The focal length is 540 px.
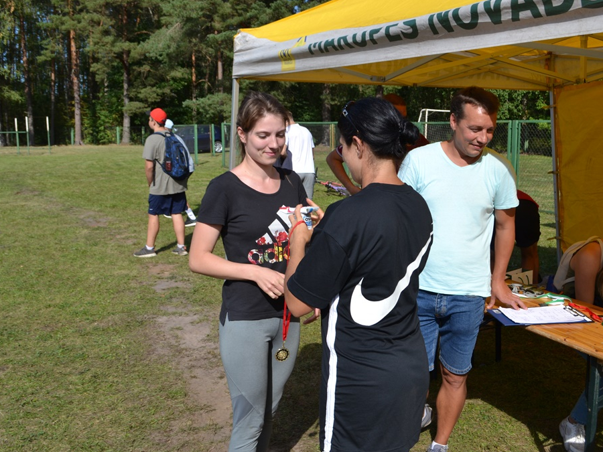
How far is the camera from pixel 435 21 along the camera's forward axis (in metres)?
2.57

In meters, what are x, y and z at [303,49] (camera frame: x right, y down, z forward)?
(0.01, -1.16, 3.52)

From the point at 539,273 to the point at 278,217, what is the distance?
3987 millimetres

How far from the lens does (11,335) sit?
4.45 m

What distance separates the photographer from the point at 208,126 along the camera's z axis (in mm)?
26939

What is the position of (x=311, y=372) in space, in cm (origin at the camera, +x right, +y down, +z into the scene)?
(8, 106, 389)

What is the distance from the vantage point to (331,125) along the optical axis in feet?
46.6

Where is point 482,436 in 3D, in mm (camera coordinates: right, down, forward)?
(1061, 1237, 3152)

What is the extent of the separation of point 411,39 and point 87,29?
35.8m

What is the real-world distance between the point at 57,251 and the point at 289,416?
5.08m

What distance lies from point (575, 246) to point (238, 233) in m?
2.47

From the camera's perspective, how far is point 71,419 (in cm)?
326

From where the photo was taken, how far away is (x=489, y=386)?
3773mm

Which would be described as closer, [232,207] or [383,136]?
[383,136]

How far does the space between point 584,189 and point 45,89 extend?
1960 inches

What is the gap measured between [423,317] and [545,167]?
45.9 feet

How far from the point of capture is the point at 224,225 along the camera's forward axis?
2091 mm

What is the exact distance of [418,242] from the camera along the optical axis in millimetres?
1650

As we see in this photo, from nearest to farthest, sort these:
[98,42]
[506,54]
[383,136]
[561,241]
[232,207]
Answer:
[383,136]
[232,207]
[506,54]
[561,241]
[98,42]

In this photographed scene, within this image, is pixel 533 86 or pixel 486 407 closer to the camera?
pixel 486 407

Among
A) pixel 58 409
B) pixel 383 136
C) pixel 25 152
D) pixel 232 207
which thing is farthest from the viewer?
pixel 25 152

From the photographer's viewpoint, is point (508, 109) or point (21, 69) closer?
point (508, 109)

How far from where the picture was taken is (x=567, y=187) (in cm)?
539
